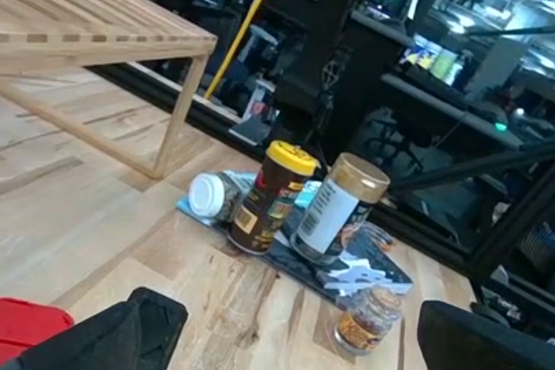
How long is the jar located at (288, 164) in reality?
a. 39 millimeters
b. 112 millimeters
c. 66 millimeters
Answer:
b
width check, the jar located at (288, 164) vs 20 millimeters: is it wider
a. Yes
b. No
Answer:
a
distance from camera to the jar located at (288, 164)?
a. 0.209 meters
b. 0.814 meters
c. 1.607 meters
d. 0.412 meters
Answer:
d
